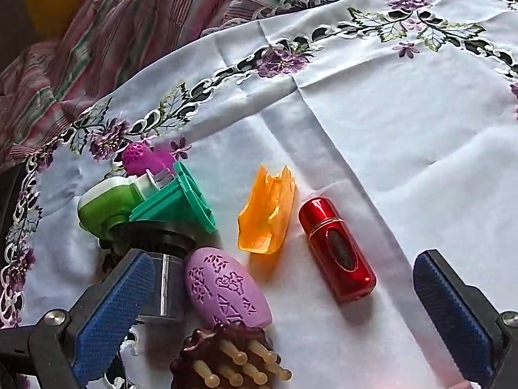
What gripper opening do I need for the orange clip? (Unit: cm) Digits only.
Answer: 3.3
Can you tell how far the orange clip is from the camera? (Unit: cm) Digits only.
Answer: 22.5
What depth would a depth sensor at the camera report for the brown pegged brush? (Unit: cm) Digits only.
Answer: 13.4
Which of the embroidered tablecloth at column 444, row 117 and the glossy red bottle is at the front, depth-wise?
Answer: glossy red bottle
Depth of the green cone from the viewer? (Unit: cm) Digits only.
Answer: 23.0
